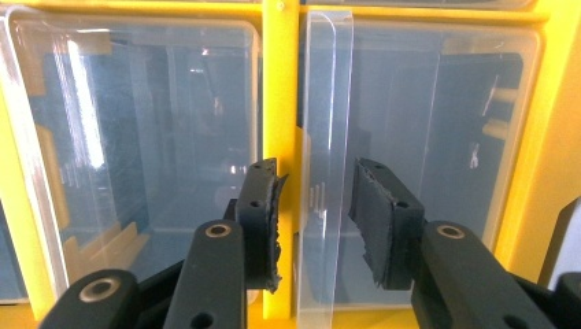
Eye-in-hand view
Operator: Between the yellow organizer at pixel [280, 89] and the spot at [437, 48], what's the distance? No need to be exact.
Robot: 59 mm.
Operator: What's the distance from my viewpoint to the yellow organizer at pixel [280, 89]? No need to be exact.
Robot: 101 mm.
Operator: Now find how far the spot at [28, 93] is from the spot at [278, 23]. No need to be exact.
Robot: 84 mm.
